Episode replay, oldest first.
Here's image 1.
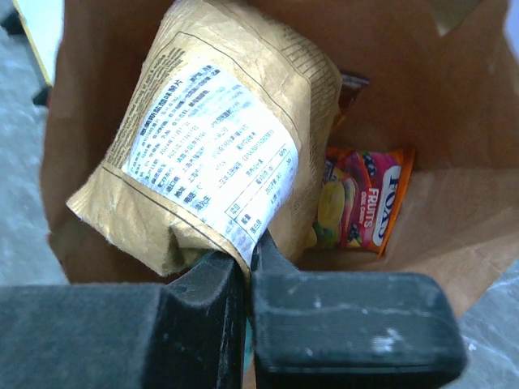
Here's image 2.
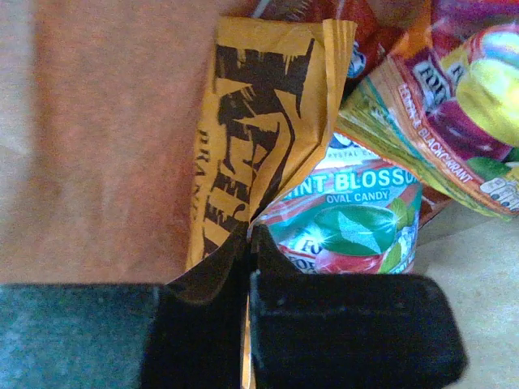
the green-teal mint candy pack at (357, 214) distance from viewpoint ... 19 cm
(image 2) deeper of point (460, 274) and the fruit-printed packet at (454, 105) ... point (460, 274)
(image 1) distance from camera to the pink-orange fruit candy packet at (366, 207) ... 36 cm
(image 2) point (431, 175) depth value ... 16 cm
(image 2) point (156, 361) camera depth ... 4 cm
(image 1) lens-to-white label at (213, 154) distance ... 11 cm
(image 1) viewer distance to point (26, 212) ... 34 cm
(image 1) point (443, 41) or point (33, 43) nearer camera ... point (443, 41)
